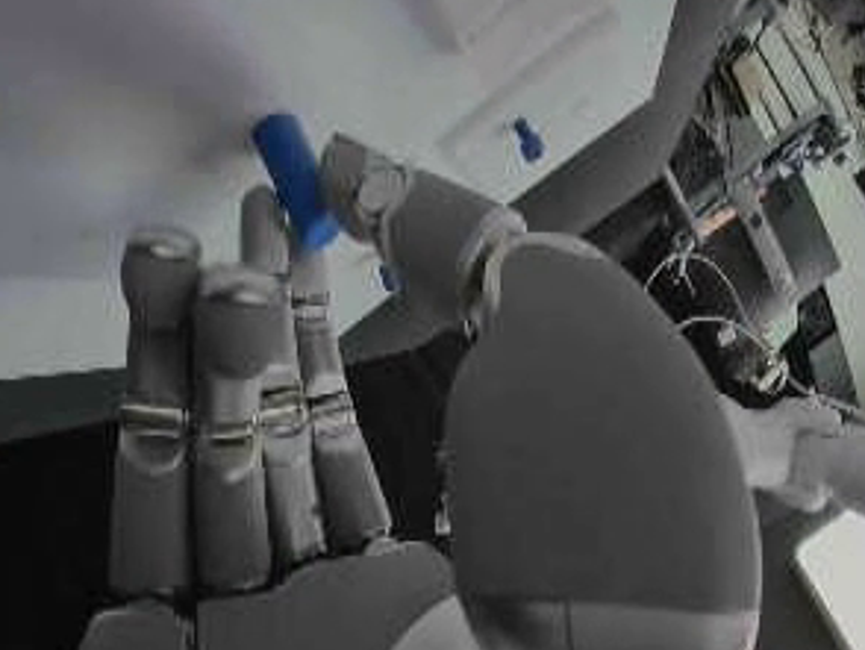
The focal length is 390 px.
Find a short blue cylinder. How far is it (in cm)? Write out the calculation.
Position in the image: (292, 172)
Endpoints: (271, 117), (326, 247)
Apparent span = √((326 - 271)² + (247 - 117)²) = 141 px
Physical span ≈ 4.4 cm
Depth = focal length × physical span / apparent span = 390 × 4.4 / 141 = 12.2 cm
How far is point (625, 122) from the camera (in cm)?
31.1
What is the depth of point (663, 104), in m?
0.32
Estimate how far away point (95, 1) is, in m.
0.07
